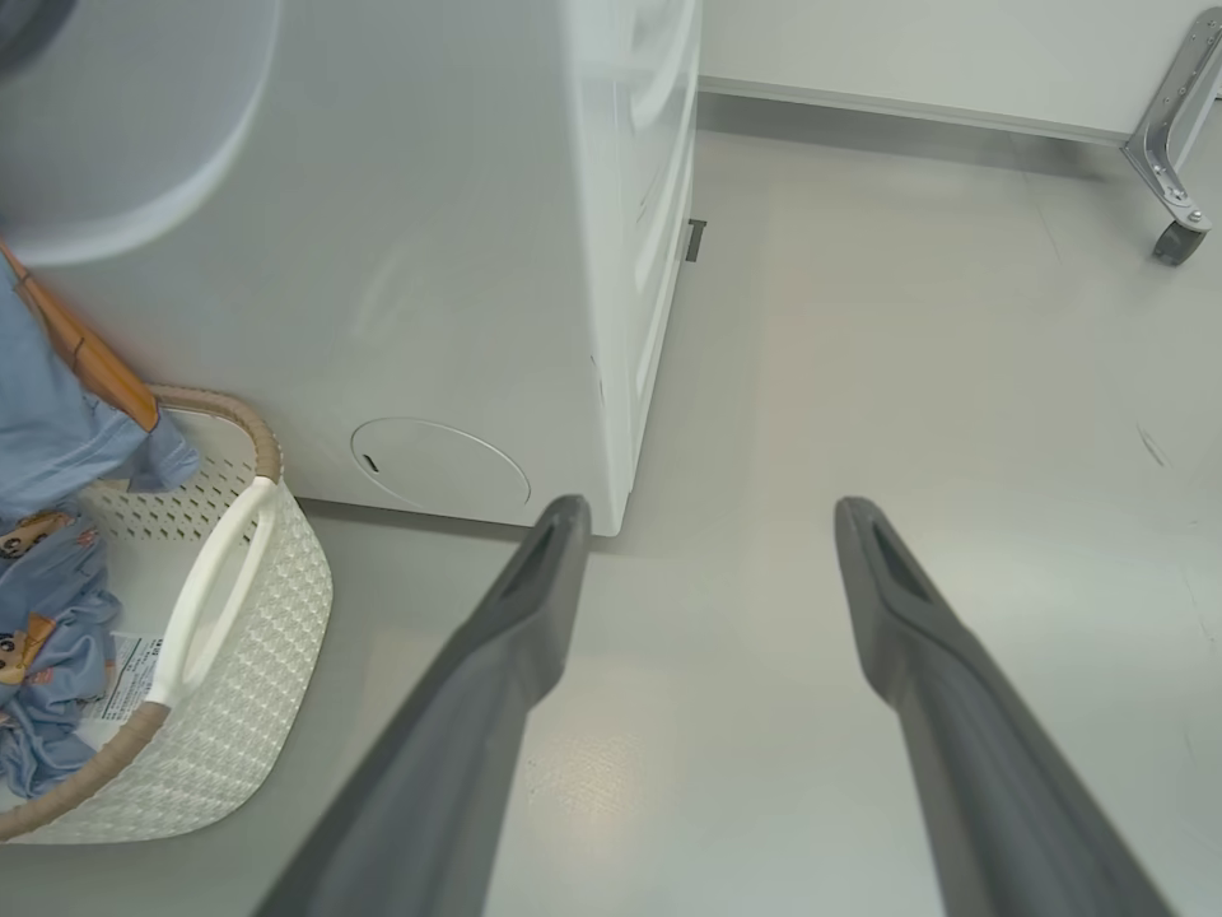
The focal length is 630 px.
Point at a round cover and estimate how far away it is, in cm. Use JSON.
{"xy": [441, 462], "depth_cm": 37.2}
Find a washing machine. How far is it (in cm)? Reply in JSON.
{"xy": [447, 256], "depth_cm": 25.5}
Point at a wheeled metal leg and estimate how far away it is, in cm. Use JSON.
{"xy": [1179, 152], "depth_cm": 78.9}
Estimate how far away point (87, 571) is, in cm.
38.3
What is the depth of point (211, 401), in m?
0.327
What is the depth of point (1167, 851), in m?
0.351
